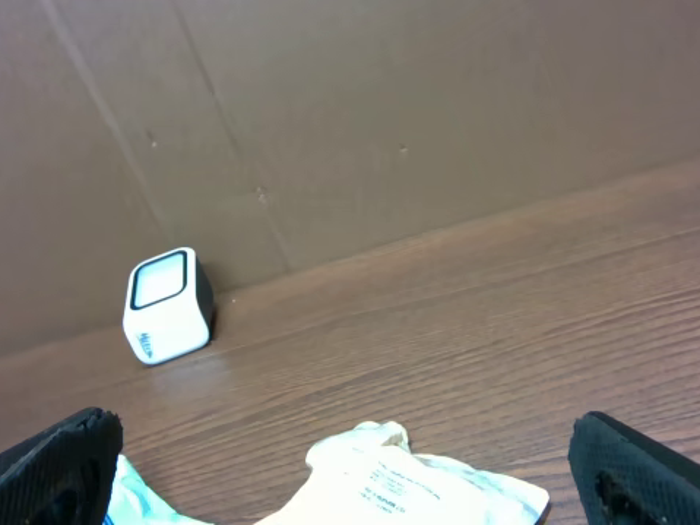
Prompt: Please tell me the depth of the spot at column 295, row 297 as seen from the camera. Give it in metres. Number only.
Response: 0.584

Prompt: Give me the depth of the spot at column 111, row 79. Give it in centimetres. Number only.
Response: 55.3

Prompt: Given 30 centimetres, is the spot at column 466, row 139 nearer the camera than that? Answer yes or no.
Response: No

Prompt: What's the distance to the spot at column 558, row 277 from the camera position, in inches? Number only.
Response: 17.3

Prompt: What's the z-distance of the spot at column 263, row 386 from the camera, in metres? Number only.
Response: 0.445

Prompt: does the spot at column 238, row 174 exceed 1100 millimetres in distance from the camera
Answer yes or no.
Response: No

